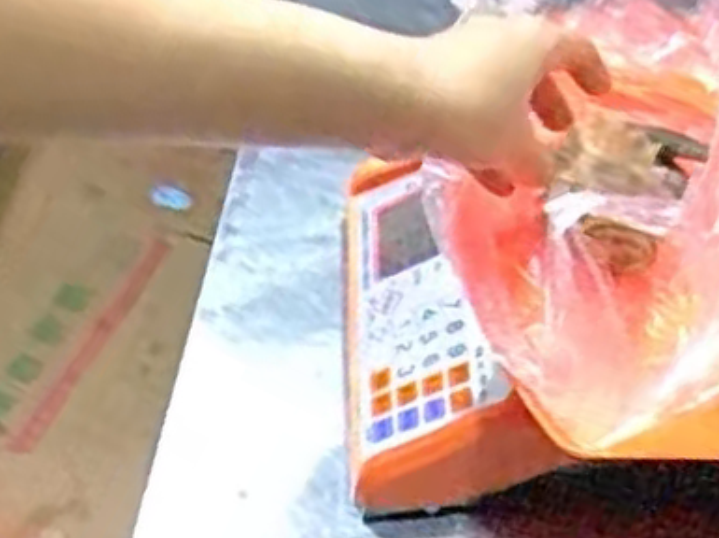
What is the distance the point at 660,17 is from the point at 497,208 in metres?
0.147

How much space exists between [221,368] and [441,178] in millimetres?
198

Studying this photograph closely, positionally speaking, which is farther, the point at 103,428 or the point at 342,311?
the point at 103,428

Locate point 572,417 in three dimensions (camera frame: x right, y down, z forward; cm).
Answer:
(9.5, 6.6, 52.5)

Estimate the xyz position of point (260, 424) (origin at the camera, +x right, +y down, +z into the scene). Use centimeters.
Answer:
(-5.8, 9.2, 69.5)

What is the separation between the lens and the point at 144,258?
6.216ft

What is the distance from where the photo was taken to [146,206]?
6.478ft

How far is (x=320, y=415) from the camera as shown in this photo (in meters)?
0.686

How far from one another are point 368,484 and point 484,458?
0.070m

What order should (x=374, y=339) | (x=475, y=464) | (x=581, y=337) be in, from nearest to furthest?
(x=581, y=337)
(x=475, y=464)
(x=374, y=339)

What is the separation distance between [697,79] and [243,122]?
0.304m

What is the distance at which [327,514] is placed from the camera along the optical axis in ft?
2.113

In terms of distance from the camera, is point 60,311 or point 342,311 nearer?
point 342,311

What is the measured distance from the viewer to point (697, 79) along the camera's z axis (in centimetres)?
66.8

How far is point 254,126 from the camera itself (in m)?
0.479

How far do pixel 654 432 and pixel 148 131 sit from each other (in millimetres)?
257

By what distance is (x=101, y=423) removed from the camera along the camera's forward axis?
5.496 feet

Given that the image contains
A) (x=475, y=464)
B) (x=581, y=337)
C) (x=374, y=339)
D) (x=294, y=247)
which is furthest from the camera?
(x=294, y=247)

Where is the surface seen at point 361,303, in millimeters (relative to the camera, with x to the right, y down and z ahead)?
(1, 22, 721)

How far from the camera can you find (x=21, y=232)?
1.855m

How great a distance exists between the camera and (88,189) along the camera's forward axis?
76.41 inches

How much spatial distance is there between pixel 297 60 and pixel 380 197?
11.97 inches

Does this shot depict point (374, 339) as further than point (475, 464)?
Yes
